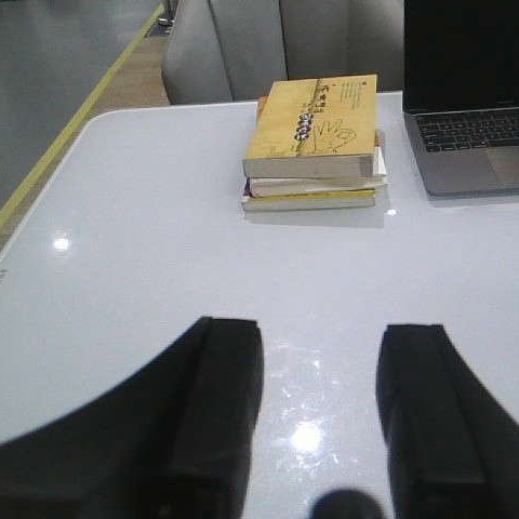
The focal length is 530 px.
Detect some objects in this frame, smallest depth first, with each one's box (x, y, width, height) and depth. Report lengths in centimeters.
1. yellow book: [242, 185, 133, 26], 60.0 cm
2. yellow book: [243, 75, 133, 103], 62.5 cm
3. gray chair: [162, 0, 241, 104], 103.0 cm

